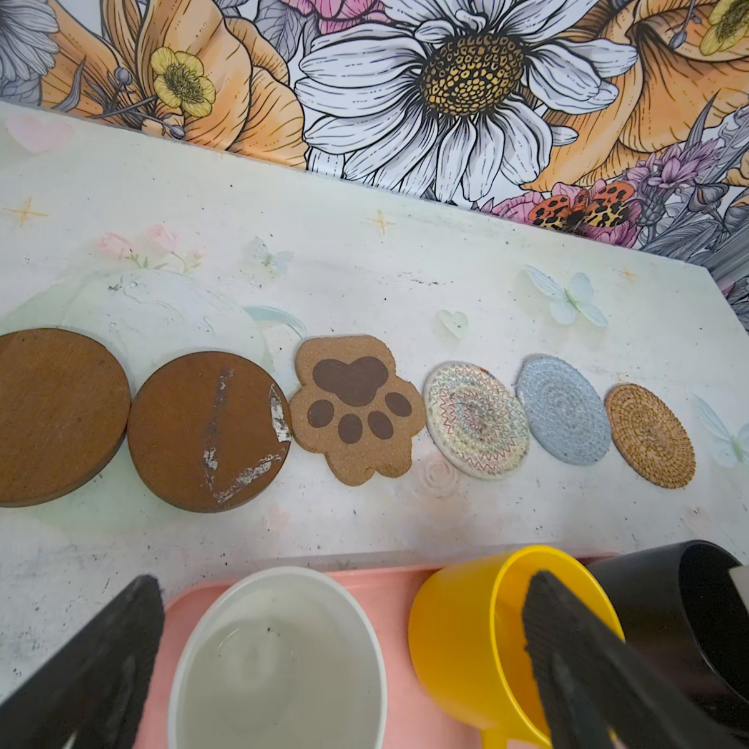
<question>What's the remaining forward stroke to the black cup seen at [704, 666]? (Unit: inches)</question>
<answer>2.7 inches</answer>
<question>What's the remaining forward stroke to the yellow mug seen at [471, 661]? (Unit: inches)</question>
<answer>2.3 inches</answer>
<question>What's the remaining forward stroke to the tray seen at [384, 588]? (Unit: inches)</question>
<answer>5.0 inches</answer>
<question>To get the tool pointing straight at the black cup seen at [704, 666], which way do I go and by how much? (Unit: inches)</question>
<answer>Right 7.6 inches / down 5.8 inches</answer>
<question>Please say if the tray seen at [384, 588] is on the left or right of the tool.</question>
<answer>Right</answer>
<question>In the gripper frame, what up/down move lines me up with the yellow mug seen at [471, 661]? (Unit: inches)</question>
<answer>Down 4.9 inches</answer>
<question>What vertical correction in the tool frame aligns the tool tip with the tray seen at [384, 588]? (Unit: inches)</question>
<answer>Down 6.6 inches</answer>
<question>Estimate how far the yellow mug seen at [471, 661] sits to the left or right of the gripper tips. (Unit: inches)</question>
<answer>Right 2.4 inches</answer>
